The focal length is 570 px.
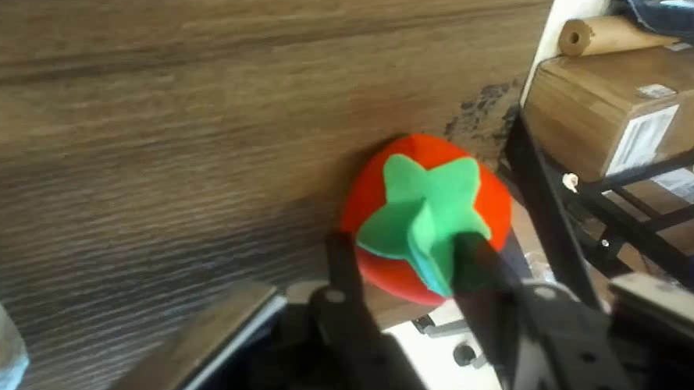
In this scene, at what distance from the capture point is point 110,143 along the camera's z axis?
0.137 m

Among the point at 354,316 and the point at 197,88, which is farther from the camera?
the point at 197,88

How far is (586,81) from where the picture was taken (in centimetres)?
117.6

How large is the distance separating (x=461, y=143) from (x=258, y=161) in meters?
0.076

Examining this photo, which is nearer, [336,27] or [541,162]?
[336,27]

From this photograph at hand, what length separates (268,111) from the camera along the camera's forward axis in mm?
155

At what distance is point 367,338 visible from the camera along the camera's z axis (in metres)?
0.104

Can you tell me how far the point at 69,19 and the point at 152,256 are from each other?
2.84 inches

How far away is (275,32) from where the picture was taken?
0.142 m

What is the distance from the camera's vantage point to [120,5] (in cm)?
12.0

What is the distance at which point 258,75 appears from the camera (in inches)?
5.78

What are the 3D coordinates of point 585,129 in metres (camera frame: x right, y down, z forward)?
(0.480, -0.131, 1.195)

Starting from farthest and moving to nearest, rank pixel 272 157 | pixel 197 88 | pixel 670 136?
pixel 670 136, pixel 272 157, pixel 197 88

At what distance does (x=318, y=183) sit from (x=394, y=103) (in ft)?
0.112

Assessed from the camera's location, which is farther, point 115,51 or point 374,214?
point 374,214

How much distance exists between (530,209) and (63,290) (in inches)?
6.44

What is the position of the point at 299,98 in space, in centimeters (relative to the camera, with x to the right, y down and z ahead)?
(-1.3, -2.6, 15.7)

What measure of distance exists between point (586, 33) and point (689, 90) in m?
0.237

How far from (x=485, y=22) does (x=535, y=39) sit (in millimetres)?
25

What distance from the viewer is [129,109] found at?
0.442 ft

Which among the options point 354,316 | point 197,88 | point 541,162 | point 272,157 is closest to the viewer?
point 354,316

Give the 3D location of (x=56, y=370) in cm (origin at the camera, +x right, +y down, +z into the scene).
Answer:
(-9.0, 5.5, 17.2)

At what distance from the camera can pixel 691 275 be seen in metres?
0.940
